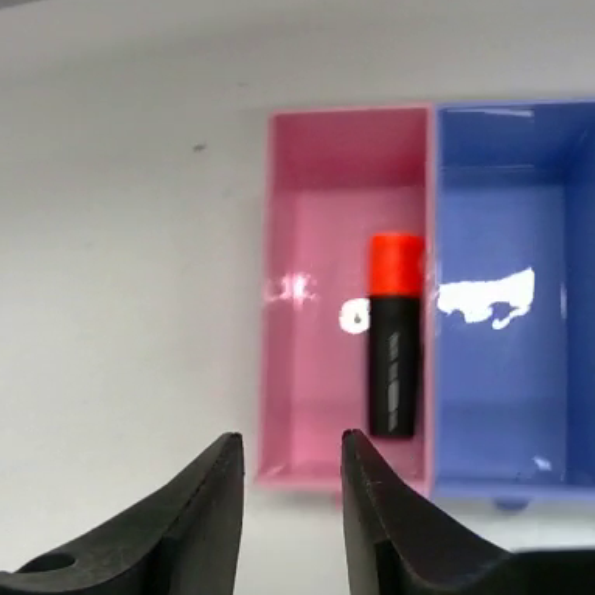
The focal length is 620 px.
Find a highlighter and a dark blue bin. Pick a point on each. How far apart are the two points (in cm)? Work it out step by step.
Highlighter: at (395, 252), depth: about 30.8 cm
Dark blue bin: at (525, 403), depth: about 31.1 cm
Difference across the image: about 10.1 cm
Depth difference = 31.1 - 30.8 = 0.3 cm
Straight-line distance = sqrt(difference across the image^2 + depth difference^2) = sqrt(10.1^2 + 0.3^2) = 10.1 cm
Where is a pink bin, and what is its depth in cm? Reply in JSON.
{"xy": [350, 170], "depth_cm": 32.0}
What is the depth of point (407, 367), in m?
0.30
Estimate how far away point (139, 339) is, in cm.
34.7
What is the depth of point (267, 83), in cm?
35.1
